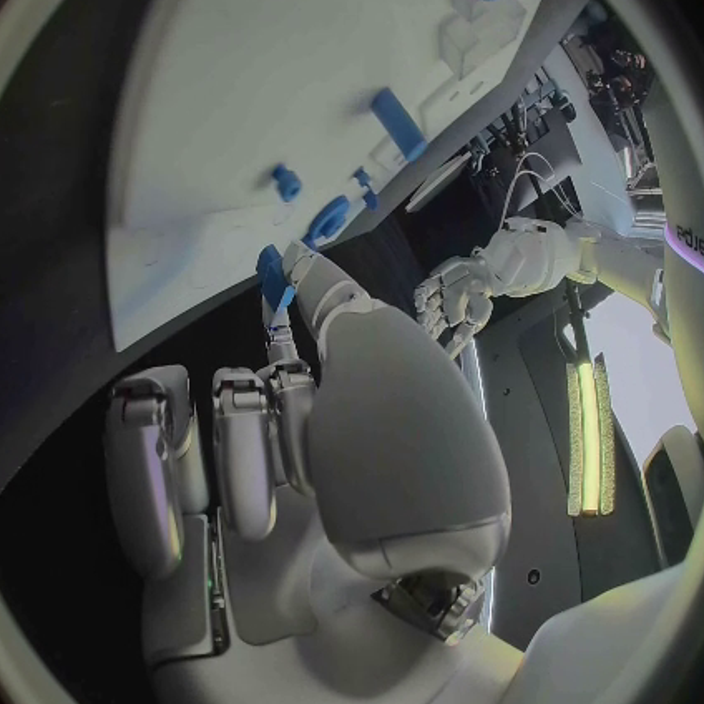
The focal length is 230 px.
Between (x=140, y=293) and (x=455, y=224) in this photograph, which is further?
(x=455, y=224)

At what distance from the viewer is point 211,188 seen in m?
0.08

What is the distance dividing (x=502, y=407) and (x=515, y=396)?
0.558 feet

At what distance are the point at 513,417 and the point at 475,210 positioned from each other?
176.1 centimetres

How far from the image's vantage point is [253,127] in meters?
0.06

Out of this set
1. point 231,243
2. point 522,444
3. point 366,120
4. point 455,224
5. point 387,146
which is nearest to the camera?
point 366,120

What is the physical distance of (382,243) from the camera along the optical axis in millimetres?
1724

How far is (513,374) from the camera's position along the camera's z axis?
2.12 m

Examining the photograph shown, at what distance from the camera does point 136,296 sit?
0.312 feet

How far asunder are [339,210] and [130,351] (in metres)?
0.25

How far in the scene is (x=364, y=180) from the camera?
216mm

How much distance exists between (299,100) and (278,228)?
136 mm

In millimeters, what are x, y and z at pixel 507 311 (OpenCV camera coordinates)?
(2336, -472, 2920)

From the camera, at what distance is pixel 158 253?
0.09 metres

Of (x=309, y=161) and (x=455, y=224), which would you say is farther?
(x=455, y=224)

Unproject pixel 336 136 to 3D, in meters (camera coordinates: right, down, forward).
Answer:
(-0.008, -0.109, 0.116)

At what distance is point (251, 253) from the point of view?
19.5cm

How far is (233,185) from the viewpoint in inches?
3.41

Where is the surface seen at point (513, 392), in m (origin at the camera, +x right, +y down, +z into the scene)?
(1.649, 0.332, 1.953)

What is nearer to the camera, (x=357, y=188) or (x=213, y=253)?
(x=213, y=253)

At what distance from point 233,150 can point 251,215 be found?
0.243ft

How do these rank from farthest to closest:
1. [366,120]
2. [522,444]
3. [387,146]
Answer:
[522,444] → [387,146] → [366,120]

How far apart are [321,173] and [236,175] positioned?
0.09m
